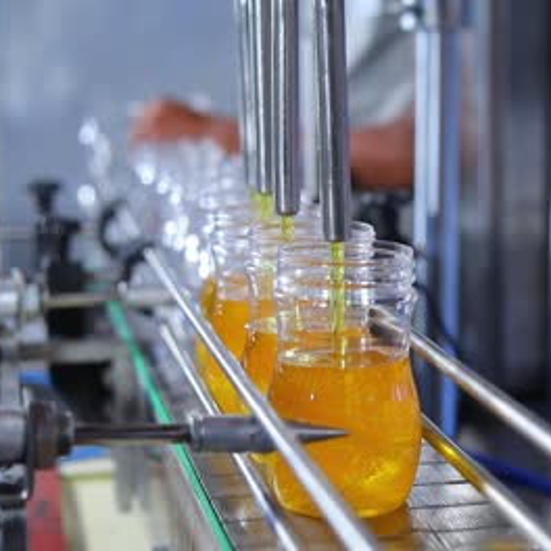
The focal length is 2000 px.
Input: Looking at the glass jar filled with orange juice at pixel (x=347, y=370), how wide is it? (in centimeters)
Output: about 6.3 cm
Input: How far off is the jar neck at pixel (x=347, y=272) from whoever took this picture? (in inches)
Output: about 37.6 in
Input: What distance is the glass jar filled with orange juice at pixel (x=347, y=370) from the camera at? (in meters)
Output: about 0.923 m
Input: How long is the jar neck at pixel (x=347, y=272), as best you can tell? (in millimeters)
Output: about 66 mm
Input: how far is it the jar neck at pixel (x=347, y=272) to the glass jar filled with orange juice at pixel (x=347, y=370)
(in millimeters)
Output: about 56 mm
